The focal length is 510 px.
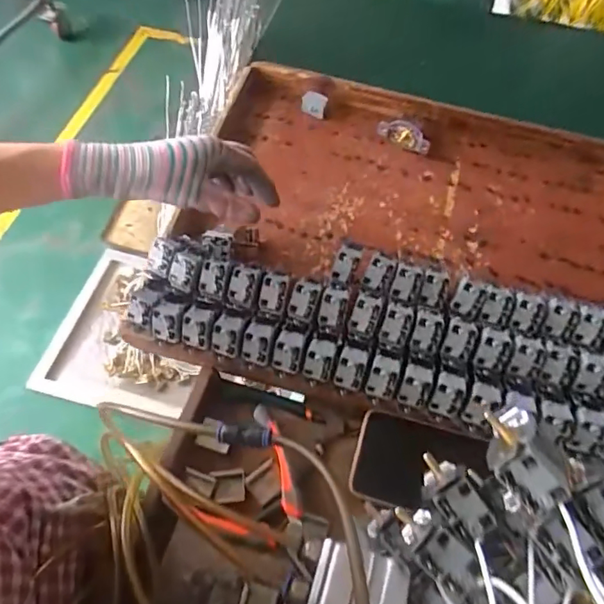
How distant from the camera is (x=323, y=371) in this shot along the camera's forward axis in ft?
1.42

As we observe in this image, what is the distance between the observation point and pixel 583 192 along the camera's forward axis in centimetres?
61.2

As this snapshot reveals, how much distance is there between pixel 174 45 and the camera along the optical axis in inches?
79.50

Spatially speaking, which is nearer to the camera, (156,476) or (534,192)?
(156,476)

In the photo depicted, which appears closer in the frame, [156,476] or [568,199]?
[156,476]

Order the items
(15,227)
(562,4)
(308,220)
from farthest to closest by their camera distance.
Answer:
(562,4) > (15,227) > (308,220)

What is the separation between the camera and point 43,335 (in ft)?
4.60

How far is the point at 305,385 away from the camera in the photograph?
0.45m

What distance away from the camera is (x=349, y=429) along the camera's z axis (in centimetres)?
45.5

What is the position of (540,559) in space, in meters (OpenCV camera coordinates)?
(0.137, 0.148, 0.290)

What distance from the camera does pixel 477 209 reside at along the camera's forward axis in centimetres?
59.2

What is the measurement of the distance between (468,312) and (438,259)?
0.11m

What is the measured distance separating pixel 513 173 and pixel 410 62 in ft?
1.47

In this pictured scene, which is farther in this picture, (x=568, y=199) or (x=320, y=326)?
(x=568, y=199)

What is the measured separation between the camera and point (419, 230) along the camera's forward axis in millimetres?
573

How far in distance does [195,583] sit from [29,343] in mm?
1214

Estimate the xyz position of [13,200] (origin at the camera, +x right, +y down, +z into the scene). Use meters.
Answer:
(-0.220, -0.078, 0.385)

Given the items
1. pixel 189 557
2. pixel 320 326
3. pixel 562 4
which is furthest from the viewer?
pixel 562 4

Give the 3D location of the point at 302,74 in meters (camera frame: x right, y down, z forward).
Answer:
(0.001, -0.293, 0.650)

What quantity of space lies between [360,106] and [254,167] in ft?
0.87

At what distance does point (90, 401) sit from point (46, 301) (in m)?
0.38

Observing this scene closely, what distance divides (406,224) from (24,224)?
1271 millimetres

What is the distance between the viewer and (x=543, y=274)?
1.822 feet
